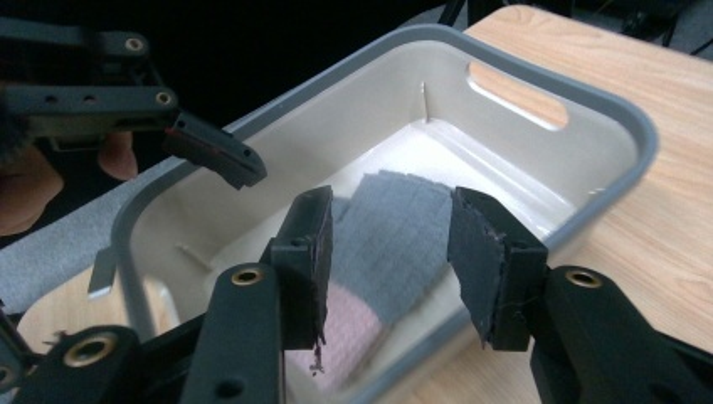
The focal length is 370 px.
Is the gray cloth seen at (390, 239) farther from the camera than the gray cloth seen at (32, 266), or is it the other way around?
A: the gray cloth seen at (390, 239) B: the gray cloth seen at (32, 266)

B

